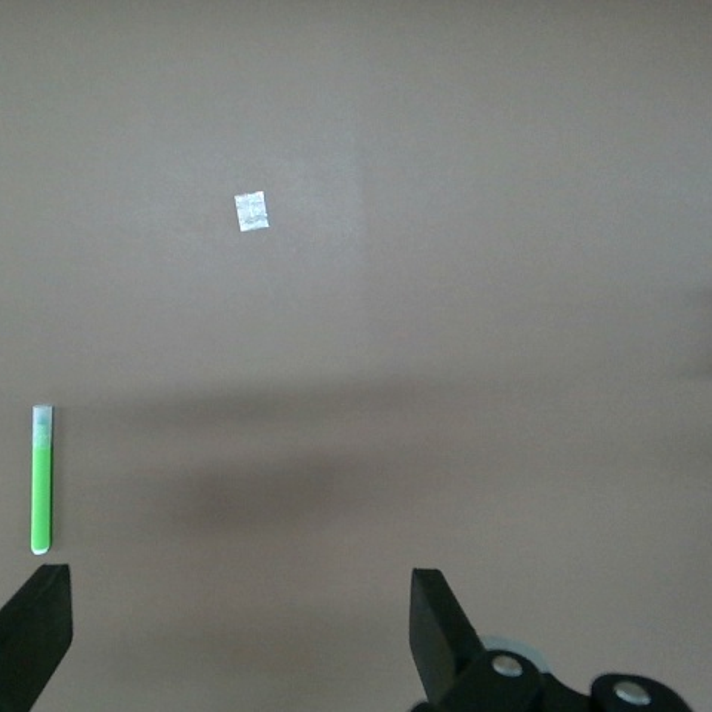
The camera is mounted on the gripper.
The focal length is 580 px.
Question: Is the target, the green pen seen at column 42, row 460, left or right of where the fingers are? Format: JSON
Answer: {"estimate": "left"}

Question: How far is the green pen seen at column 42, row 460 beyond where the jaws currently end, along the gripper axis? (in centimetres) Format: JSON
Answer: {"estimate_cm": 32.9}

